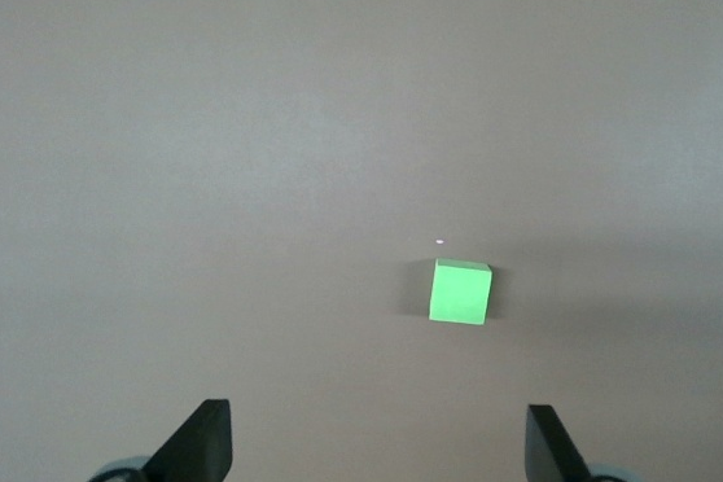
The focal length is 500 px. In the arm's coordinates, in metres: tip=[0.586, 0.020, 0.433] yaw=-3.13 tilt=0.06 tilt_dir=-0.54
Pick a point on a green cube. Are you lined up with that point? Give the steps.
Green cube: pixel (460, 292)
Where the gripper would land: (421, 271)
Error right in the image ~ 0.044 m
Error up in the image ~ -0.018 m
Image right, in the arm's axes = (cos(yaw), sin(yaw)) = (cos(-3.13), sin(-3.13)) = (-1.000, -0.012)
Image up, in the arm's axes = (-sin(yaw), cos(yaw)) = (0.012, -1.000)
Move = error right * image right + error up * image up = 0.044 * (-1.000, -0.012) + (-0.018) * (0.012, -1.000) = (-0.044, 0.017) m
Target = tip + move = (0.586, 0.020) + (-0.044, 0.017) = (0.542, 0.037) m
Length of the move = sqrt((-0.044)**2 + 0.017**2) = 0.047 m
Lined up (within 0.02 m)? 0.047 >= 0.02, so no
